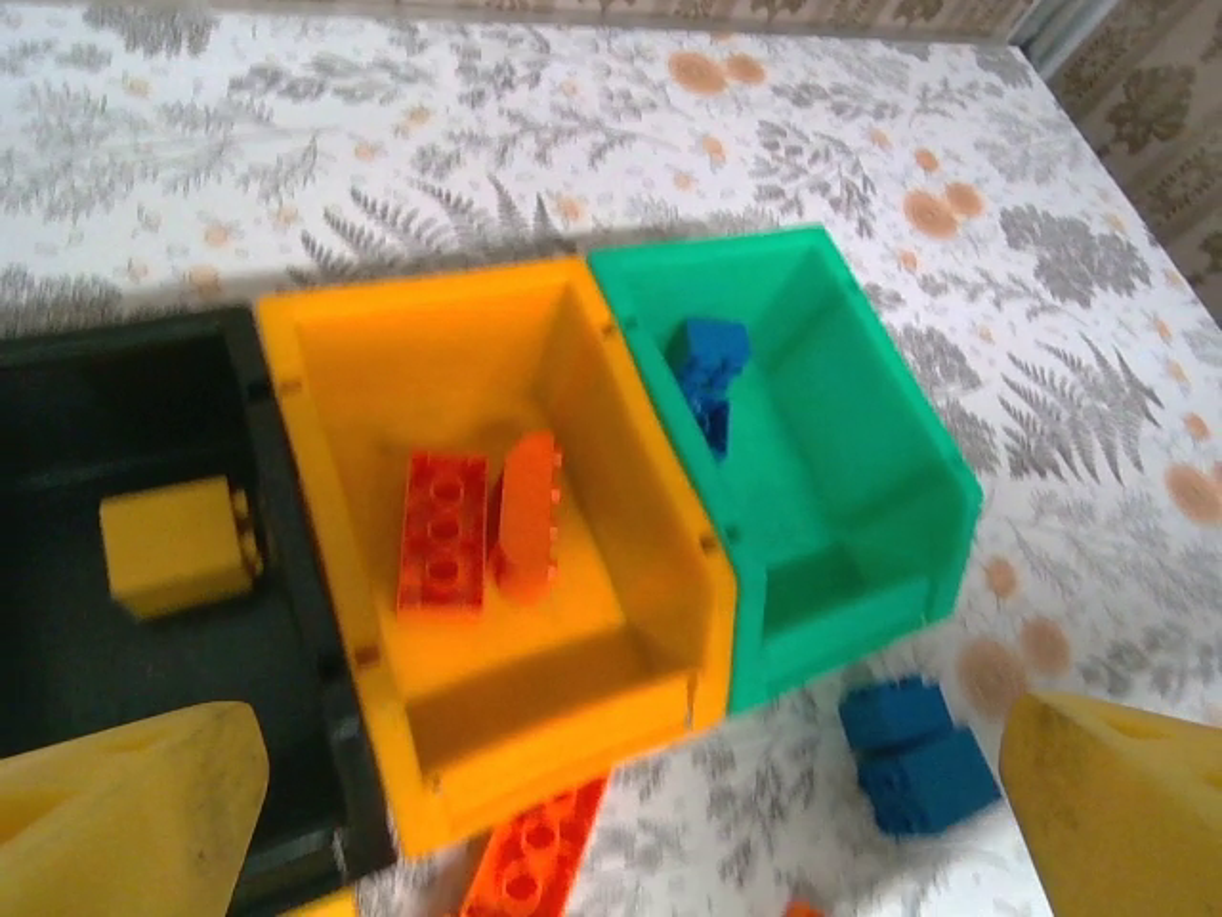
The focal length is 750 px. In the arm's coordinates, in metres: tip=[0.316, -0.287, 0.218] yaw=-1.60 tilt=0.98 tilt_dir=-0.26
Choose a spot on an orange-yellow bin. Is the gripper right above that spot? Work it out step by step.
Orange-yellow bin: pixel (503, 705)
Spot straight below the gripper: (468, 807)
Error right in the picture: about 0.015 m
Error up in the picture: about 0.037 m
Picture right, in the arm's axes = (cos(yaw), sin(yaw)) = (cos(-1.60), sin(-1.60)) = (-0.029, -1.000)
Picture up, in the arm's axes = (-sin(yaw), cos(yaw)) = (1.000, -0.029)
Move = error right * picture right + error up * picture up = 0.015 * (-0.029, -1.000) + 0.037 * (1.000, -0.029) = (0.037, -0.016) m
New position = tip + move = (0.316, -0.287) + (0.037, -0.016) = (0.353, -0.303) m
Length of the move = sqrt(0.037^2 + (-0.016)^2) = 0.040 m
Lined up (within 0.02 m)? 0.040 >= 0.02, so no
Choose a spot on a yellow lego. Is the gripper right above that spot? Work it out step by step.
Yellow lego: pixel (180, 539)
Spot straight below the gripper: (468, 807)
Error right in the picture: about -0.100 m
Error up in the picture: about 0.080 m
Picture right, in the arm's axes = (cos(yaw), sin(yaw)) = (cos(-1.60), sin(-1.60)) = (-0.029, -1.000)
Picture up, in the arm's axes = (-sin(yaw), cos(yaw)) = (1.000, -0.029)
Move = error right * picture right + error up * picture up = -0.100 * (-0.029, -1.000) + 0.080 * (1.000, -0.029) = (0.083, 0.098) m
New position = tip + move = (0.316, -0.287) + (0.083, 0.098) = (0.399, -0.189) m
Length of the move = sqrt(0.083^2 + 0.098^2) = 0.128 m
Lined up (within 0.02 m)? 0.128 >= 0.02, so no
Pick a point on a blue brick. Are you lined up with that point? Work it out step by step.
Blue brick: pixel (888, 715)
Spot straight below the gripper: (468, 807)
Error right in the picture: about 0.165 m
Error up in the picture: about 0.034 m
Picture right, in the arm's axes = (cos(yaw), sin(yaw)) = (cos(-1.60), sin(-1.60)) = (-0.029, -1.000)
Picture up, in the arm's axes = (-sin(yaw), cos(yaw)) = (1.000, -0.029)
Move = error right * picture right + error up * picture up = 0.165 * (-0.029, -1.000) + 0.034 * (1.000, -0.029) = (0.029, -0.166) m
New position = tip + move = (0.316, -0.287) + (0.029, -0.166) = (0.345, -0.453) m
Length of the move = sqrt(0.029^2 + (-0.166)^2) = 0.169 m
Lined up (within 0.02 m)? 0.169 >= 0.02, so no
